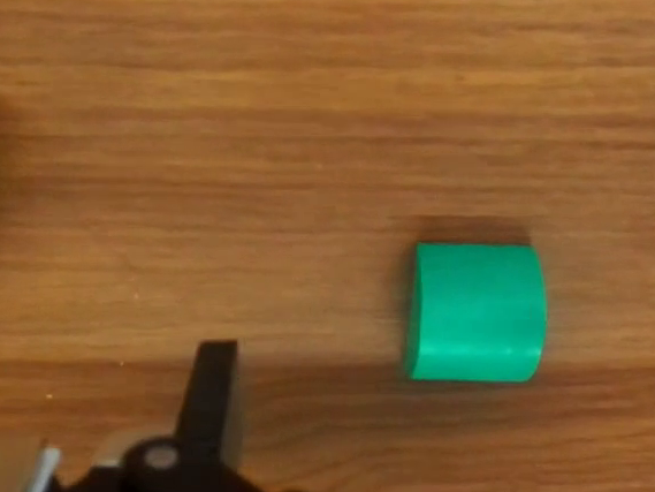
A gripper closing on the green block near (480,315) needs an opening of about 3 centimeters.
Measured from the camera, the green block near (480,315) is 19 centimeters away.
